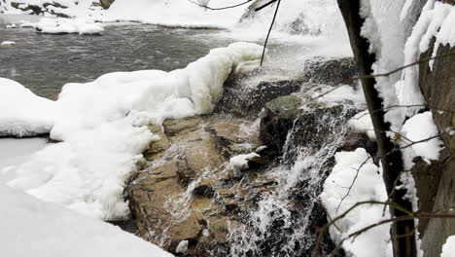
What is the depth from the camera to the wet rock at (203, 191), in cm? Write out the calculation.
Edges: (192, 191), (214, 195)
Actual size across the view ≈ 29.4 cm
Size in pixels = √((214 − 192)² + (195 − 191)²) = 22 px
Focal length ≈ 330 px
Distance = focal length × actual size ÷ size in pixels = 330 × 29.4 ÷ 22 = 441.0 cm
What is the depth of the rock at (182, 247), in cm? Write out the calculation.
Edges: (175, 249), (187, 249)
Actual size across the view ≈ 14.3 cm
Size in pixels = 187 − 175 = 12 px
Distance = focal length × actual size ÷ size in pixels = 330 × 14.3 ÷ 12 = 393.2 cm
